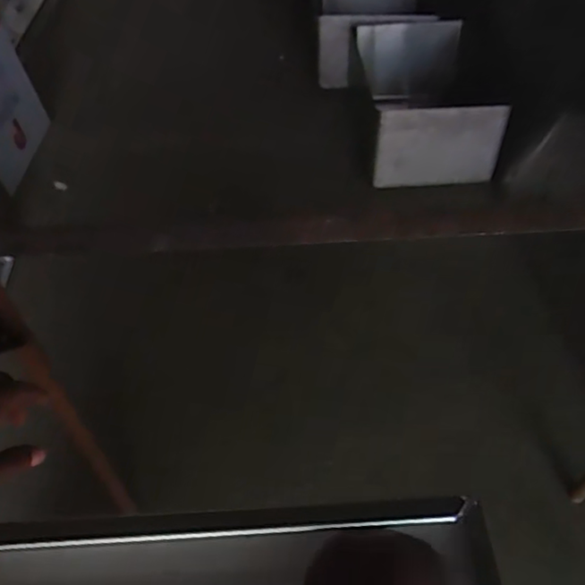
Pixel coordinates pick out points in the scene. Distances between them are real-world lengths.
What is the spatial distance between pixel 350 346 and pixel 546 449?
529 mm

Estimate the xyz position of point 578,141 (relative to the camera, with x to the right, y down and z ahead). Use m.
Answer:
(0.779, -0.411, 1.644)

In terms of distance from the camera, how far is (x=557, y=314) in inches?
53.65

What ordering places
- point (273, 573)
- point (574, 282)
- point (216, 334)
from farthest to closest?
1. point (216, 334)
2. point (574, 282)
3. point (273, 573)

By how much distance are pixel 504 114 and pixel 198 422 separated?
117.9cm

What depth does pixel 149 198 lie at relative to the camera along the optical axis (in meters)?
1.979

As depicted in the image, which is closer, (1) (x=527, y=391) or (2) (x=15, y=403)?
(2) (x=15, y=403)

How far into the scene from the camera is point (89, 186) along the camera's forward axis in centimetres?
201.4

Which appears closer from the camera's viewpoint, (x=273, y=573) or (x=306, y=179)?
(x=273, y=573)

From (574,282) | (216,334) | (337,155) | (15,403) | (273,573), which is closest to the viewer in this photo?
(273,573)

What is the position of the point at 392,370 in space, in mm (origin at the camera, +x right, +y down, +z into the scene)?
(256, 201, 1551)

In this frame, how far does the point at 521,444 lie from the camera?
135.2 cm

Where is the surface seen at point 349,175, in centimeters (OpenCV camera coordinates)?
(18.4, -37.8, 195.2)

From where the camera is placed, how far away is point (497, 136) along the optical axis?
1.674 m

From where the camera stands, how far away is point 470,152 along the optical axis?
1721mm

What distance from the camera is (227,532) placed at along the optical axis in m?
0.374

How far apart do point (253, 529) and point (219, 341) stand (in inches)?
52.82

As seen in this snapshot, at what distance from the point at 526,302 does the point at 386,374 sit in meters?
0.386

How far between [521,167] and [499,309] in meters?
0.554

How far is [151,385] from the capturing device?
1704 mm

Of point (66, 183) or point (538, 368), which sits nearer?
point (538, 368)

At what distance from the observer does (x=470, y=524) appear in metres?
0.377

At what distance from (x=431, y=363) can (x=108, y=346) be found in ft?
2.980
